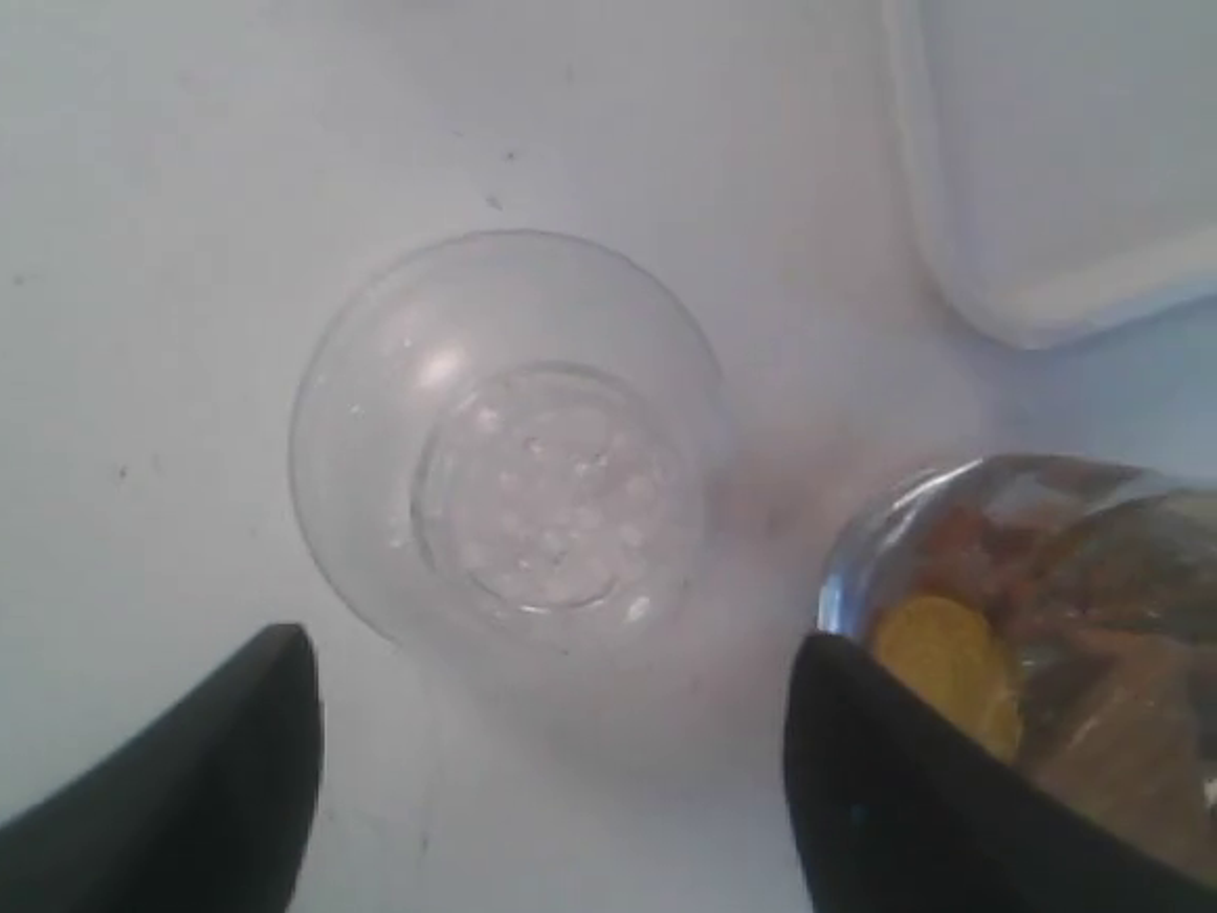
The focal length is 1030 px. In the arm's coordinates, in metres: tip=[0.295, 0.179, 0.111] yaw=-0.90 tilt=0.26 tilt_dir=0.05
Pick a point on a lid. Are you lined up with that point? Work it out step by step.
Lid: at (516, 451)
Spot straight below the gripper: (470, 545)
Offset right in the image ≈ 0.009 m
Offset up in the image ≈ 0.020 m
Image right, in the arm's axes = (cos(yaw), sin(yaw)) = (cos(-0.90), sin(-0.90)) = (0.622, -0.783)
Image up, in the arm's axes = (-sin(yaw), cos(yaw)) = (0.783, 0.622)
Move = offset right × image right + offset up × image up = 0.009 × (0.622, -0.783) + 0.020 × (0.783, 0.622) = (0.021, 0.005) m
Target = tip + move = (0.295, 0.179) + (0.021, 0.005) = (0.316, 0.184) m
Distance to move = √(0.021² + 0.005²) = 0.022 m
Lined up (within 0.02 m)? 0.022 ≥ 0.02, so no
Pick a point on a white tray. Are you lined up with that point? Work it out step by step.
White tray: at (1083, 168)
Spot straight below the gripper: (470, 545)
Offset right in the image ≈ 0.132 m
Offset up in the image ≈ 0.083 m
Image right, in the arm's axes = (cos(yaw), sin(yaw)) = (cos(-0.90), sin(-0.90)) = (0.622, -0.783)
Image up, in the arm's axes = (-sin(yaw), cos(yaw)) = (0.783, 0.622)
Move = offset right × image right + offset up × image up = 0.132 × (0.622, -0.783) + 0.083 × (0.783, 0.622) = (0.147, -0.052) m
Target = tip + move = (0.295, 0.179) + (0.147, -0.052) = (0.442, 0.127) m
Distance to move = √(0.147² + (-0.052)²) = 0.156 m
Lined up (within 0.02 m)? 0.156 ≥ 0.02, so no
